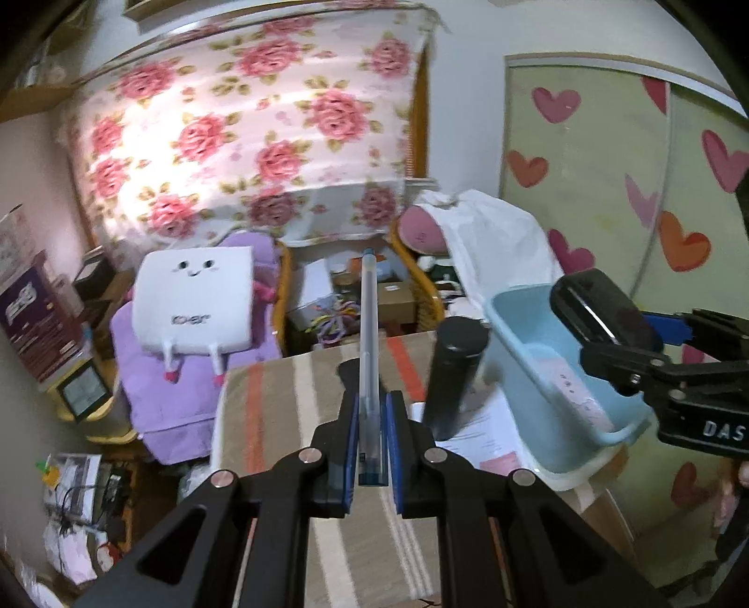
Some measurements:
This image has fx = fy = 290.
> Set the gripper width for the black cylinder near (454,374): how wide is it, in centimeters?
Probably around 5 centimeters.
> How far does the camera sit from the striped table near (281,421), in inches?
About 18 inches.
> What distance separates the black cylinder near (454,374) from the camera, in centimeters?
The depth is 33 centimeters.
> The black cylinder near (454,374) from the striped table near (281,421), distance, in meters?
Straight line: 0.30 meters.
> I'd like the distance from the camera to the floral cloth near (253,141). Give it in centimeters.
Roughly 79 centimeters from the viewpoint.
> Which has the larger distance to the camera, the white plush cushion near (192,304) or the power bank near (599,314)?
The white plush cushion lies farther out.
